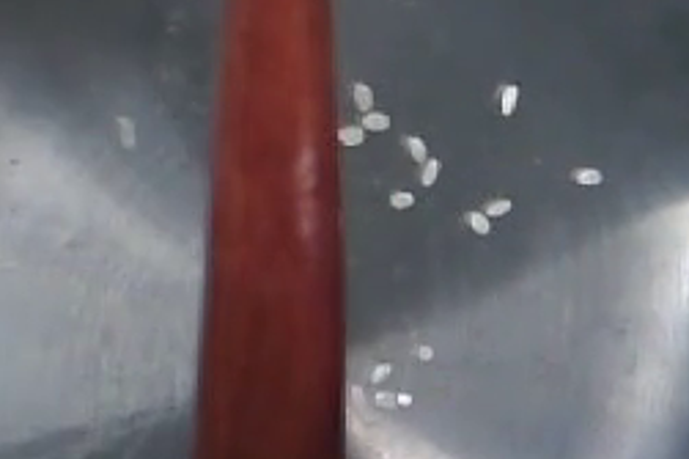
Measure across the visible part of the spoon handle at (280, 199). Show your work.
Physical size ≈ 1.0 cm
Endpoints: (213, 199), (339, 199)
Apparent size = 339 - 213 = 126 px
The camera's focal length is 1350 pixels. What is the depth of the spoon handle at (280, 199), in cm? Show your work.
Depth = focal length × physical size / apparent size = 1350 × 1.0 / 126 = 10.7 cm
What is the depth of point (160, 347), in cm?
21.8
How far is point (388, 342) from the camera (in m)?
0.24
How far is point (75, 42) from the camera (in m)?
0.20
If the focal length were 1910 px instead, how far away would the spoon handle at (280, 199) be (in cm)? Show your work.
Depth = focal length × physical size / apparent size = 1910 × 1.0 / 126 = 15.2 cm
